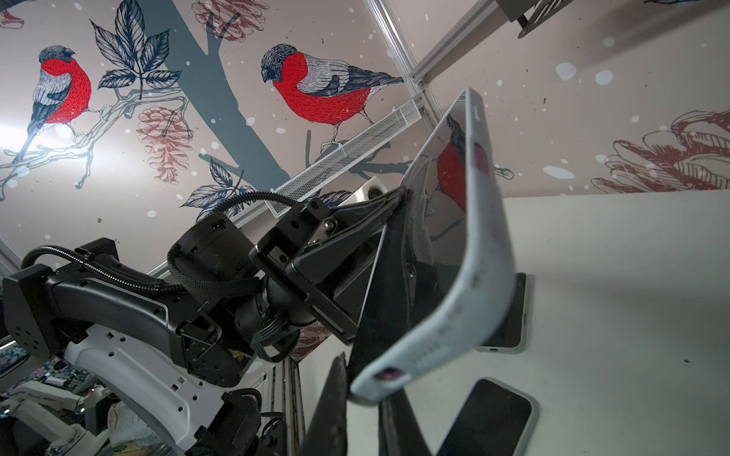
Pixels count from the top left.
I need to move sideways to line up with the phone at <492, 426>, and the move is 15 centimetres to the right.
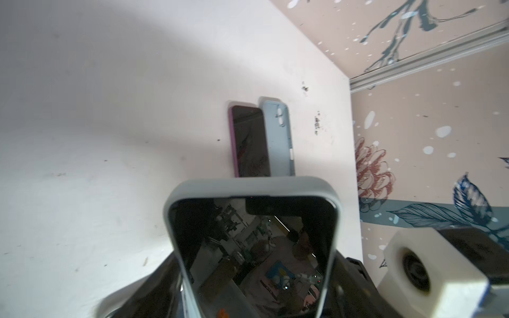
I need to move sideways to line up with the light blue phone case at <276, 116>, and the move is 5 centimetres to the right.
